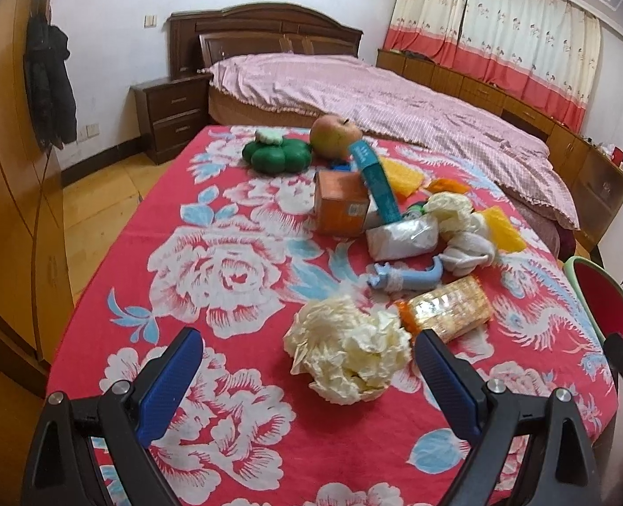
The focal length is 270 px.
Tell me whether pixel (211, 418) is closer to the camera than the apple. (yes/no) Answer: Yes
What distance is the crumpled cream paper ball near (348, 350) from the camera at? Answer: 13.2 centimetres
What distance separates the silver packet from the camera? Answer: 22.4 centimetres
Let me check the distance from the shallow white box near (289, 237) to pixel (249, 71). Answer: No shallow white box visible
